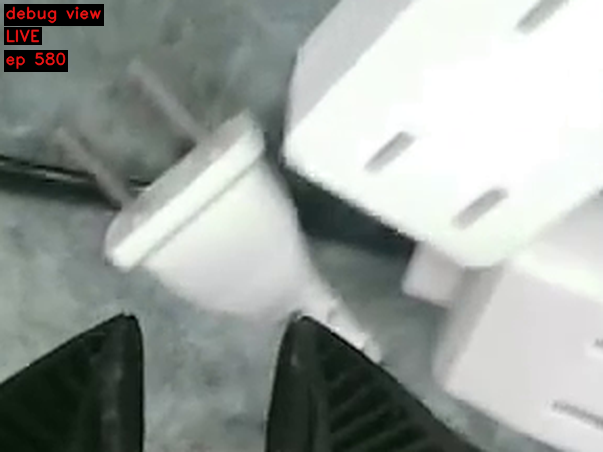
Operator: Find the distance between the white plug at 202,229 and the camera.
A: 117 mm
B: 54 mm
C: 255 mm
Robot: A
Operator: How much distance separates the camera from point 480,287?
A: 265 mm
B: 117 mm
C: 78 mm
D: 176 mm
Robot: B
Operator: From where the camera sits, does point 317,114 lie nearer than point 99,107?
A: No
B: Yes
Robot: B
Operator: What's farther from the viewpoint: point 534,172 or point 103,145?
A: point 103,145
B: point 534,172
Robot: A
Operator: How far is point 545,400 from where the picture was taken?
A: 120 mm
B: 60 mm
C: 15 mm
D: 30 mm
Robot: A
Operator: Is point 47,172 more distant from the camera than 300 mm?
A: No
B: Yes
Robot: A
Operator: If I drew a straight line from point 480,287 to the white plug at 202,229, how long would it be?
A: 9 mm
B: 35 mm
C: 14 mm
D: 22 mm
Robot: B
